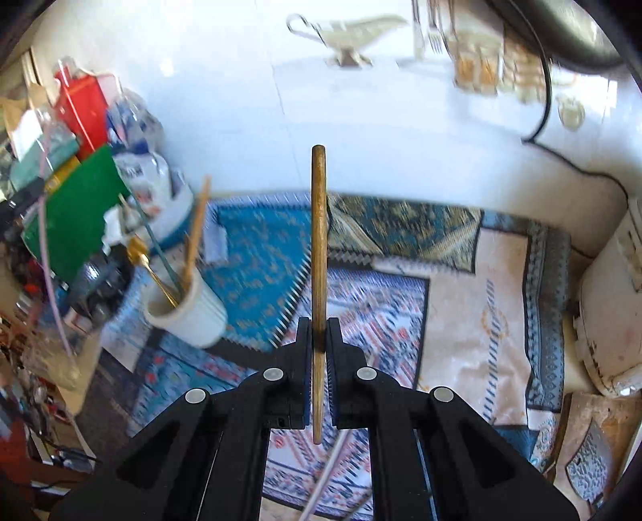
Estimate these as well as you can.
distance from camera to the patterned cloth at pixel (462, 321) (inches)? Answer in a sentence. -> The patterned cloth at pixel (462, 321) sits 11.0 in from the camera.
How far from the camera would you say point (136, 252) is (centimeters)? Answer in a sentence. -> From where the picture was taken, point (136, 252) is about 27.6 cm away.
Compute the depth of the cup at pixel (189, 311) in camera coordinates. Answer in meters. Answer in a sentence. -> From the lens, the cup at pixel (189, 311) is about 0.257 m away.
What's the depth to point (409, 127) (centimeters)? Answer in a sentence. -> The depth of point (409, 127) is 25.6 cm.
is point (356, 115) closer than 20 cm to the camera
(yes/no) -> No.
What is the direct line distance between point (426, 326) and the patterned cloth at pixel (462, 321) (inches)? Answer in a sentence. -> Measured in 3D, the distance from point (426, 326) to the patterned cloth at pixel (462, 321) is 2.1 in.
